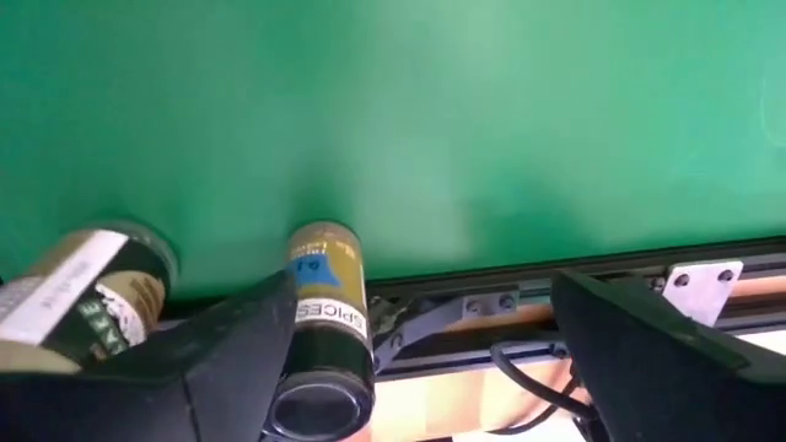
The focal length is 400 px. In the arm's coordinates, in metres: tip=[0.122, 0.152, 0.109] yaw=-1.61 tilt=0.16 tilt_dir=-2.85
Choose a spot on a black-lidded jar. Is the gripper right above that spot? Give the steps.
Black-lidded jar: at (323, 400)
Where the gripper would land: (401, 153)
Offset right in the picture ~ -0.034 m
Offset up in the picture ~ -0.050 m
Picture right, in the arm's axes = (cos(yaw), sin(yaw)) = (cos(-1.61), sin(-1.61)) = (-0.039, -0.999)
Picture up, in the arm's axes = (-sin(yaw), cos(yaw)) = (0.999, -0.039)
Move = offset right * picture right + offset up * picture up = -0.034 * (-0.039, -0.999) + (-0.050) * (0.999, -0.039) = (-0.049, 0.036) m
Goal = tip + move = (0.122, 0.152) + (-0.049, 0.036) = (0.073, 0.188) m
Length of the move = sqrt((-0.049)**2 + 0.036**2) = 0.061 m
Lined up (within 0.02 m)? 0.061 >= 0.02, so no
